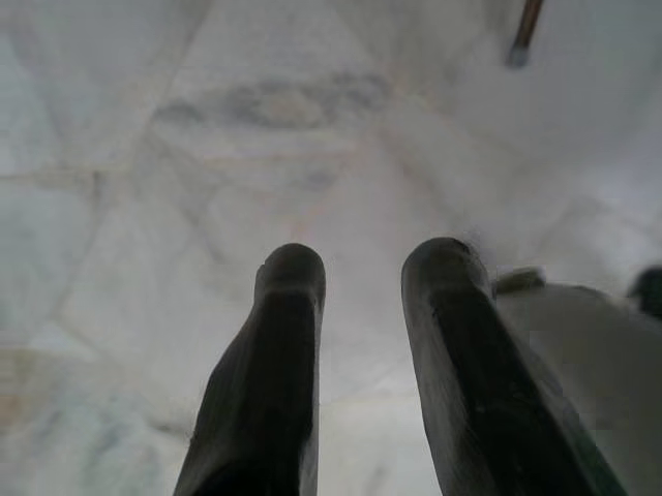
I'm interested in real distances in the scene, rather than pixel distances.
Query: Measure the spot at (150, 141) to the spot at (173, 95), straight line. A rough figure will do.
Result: It comes to 8 centimeters.
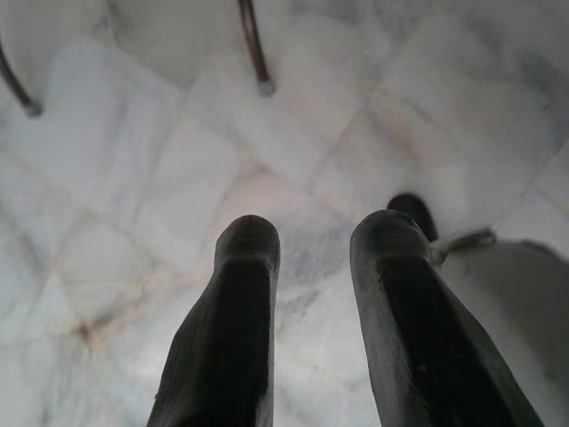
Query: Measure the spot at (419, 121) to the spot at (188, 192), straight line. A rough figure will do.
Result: It comes to 38 centimeters.
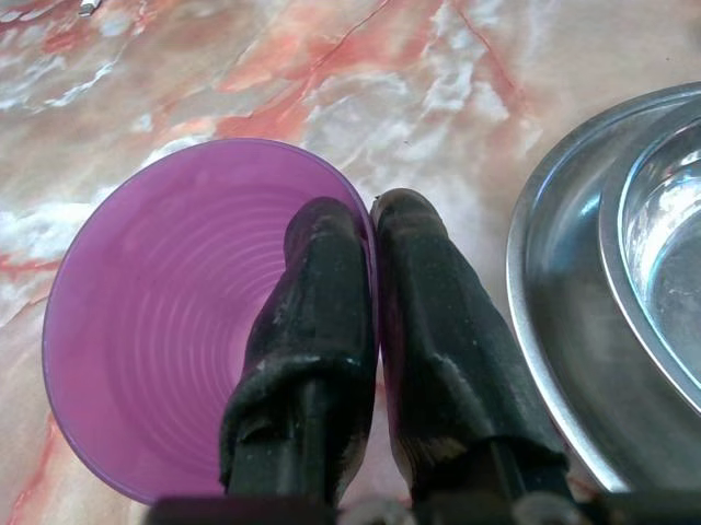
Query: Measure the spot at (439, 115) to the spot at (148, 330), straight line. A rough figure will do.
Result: It comes to 19 centimeters.
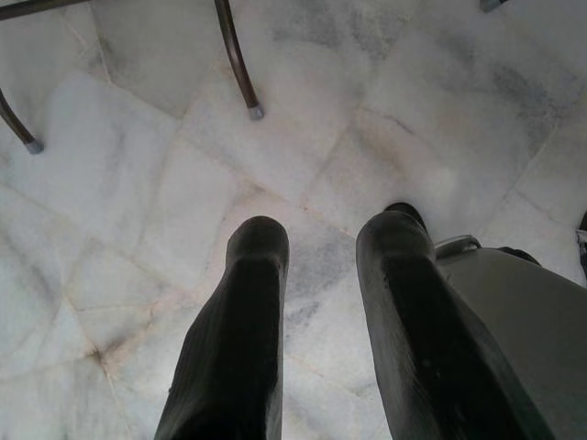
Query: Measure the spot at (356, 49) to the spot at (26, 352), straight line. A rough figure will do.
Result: It comes to 84 centimeters.
